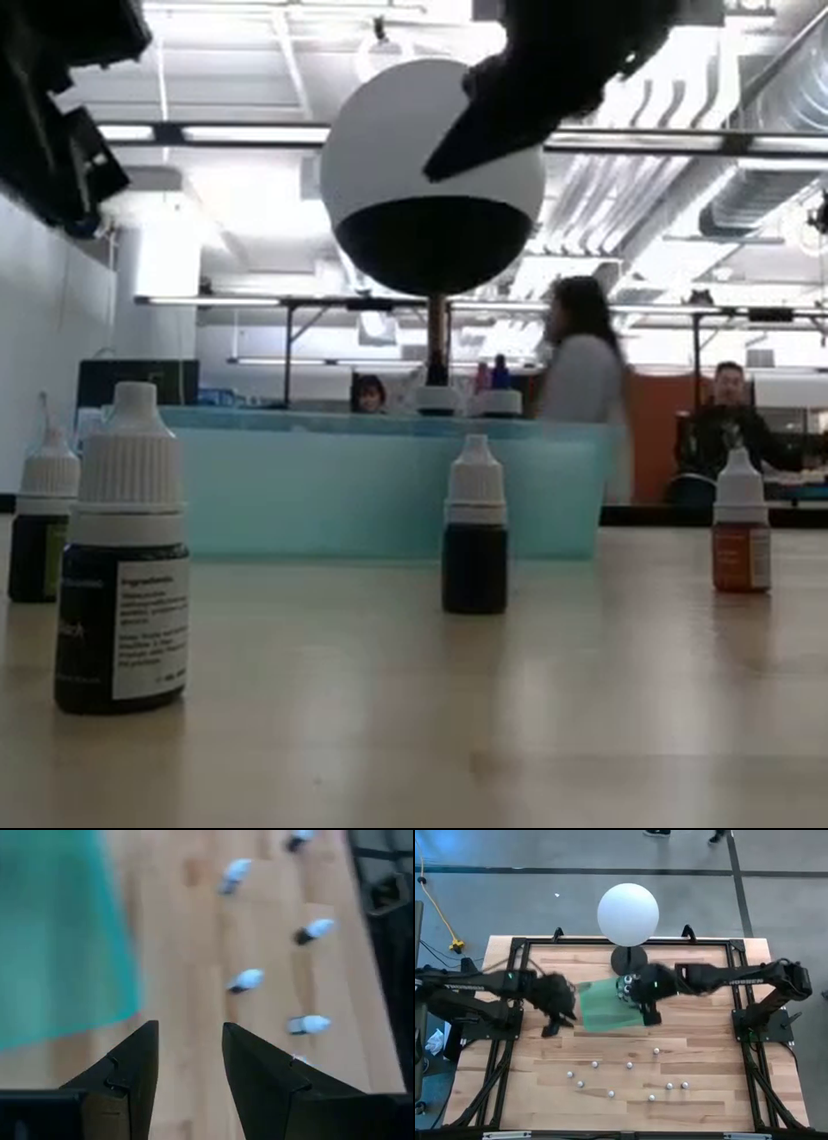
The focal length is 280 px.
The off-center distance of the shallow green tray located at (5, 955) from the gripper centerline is 16 cm left.
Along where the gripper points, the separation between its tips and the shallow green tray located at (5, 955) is 15 cm.
